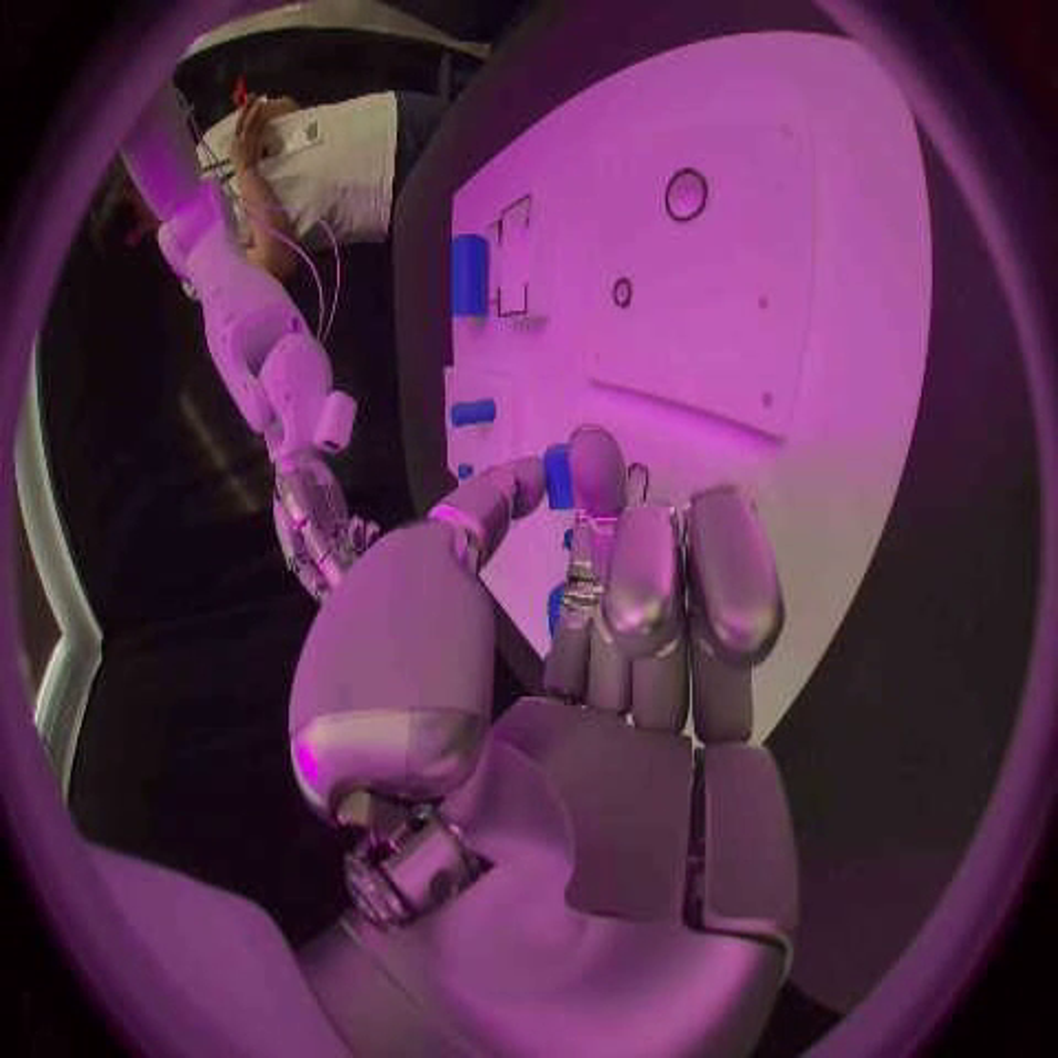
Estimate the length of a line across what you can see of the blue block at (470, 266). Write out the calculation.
True span ≈ 5.6 cm
Edges: (470, 236), (470, 316)
Apparent span = 316 - 236 = 80 px
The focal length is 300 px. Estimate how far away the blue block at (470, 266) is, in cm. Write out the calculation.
Depth = focal length × true span / apparent span = 300 × 5.6 / 80 = 21.0 cm
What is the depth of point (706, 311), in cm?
10.0
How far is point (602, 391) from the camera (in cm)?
16.1
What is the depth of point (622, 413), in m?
0.15
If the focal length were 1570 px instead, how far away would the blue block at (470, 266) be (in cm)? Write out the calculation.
Depth = focal length × true span / apparent span = 1570 × 5.6 / 80 = 109.9 cm
